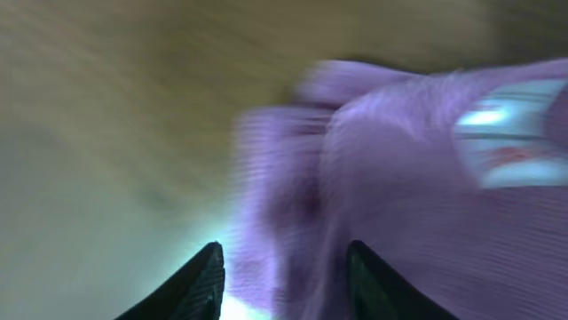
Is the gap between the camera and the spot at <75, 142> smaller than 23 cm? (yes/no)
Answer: yes
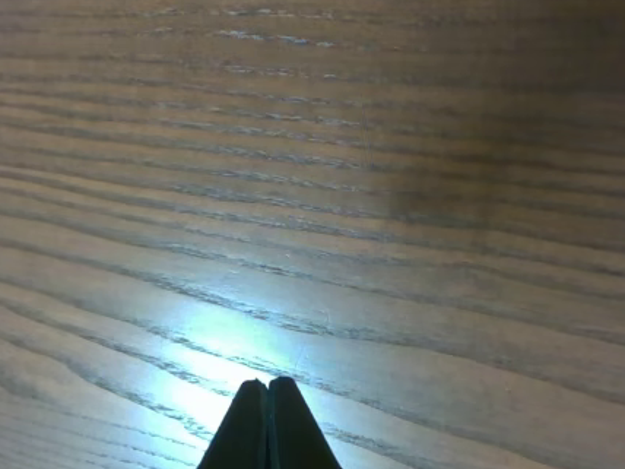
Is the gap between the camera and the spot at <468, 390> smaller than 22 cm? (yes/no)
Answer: yes
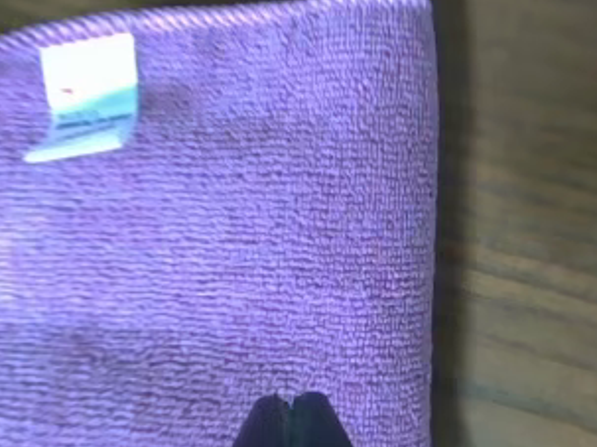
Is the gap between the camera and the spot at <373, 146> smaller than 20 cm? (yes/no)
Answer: yes
